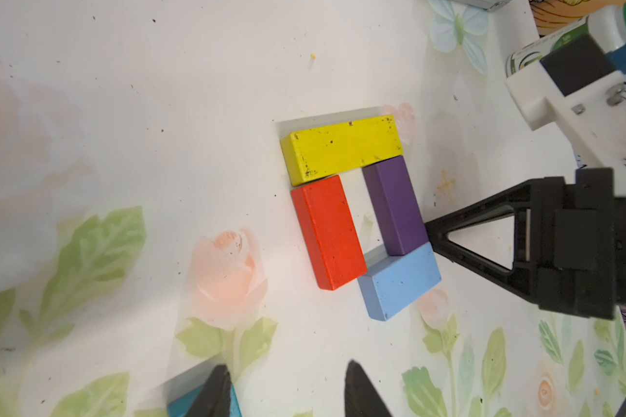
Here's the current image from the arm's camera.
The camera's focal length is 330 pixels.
need distance the yellow block @ <328, 151> to the small light blue wooden block @ <399, 278>
Report lengths in centimeters. -> approximately 9.2 cm
what length is the purple block @ <393, 195>
Report lengths in centimeters. -> approximately 6.1 cm
So how far away from us is the purple block @ <393, 195> in this picture? Report lengths in centimeters. -> approximately 22.3 cm
the orange block @ <337, 260> how wide
Report lengths in centimeters. -> approximately 3.2 cm
Range to the yellow block @ <328, 151>? Report lengths in centimeters. -> approximately 20.3 cm
How much is the width of the small light blue wooden block @ <399, 278>? Report lengths in centimeters. -> approximately 3.3 cm
To grasp the purple block @ <393, 195>, what opening width is needed? Report lengths in centimeters. -> approximately 3.1 cm
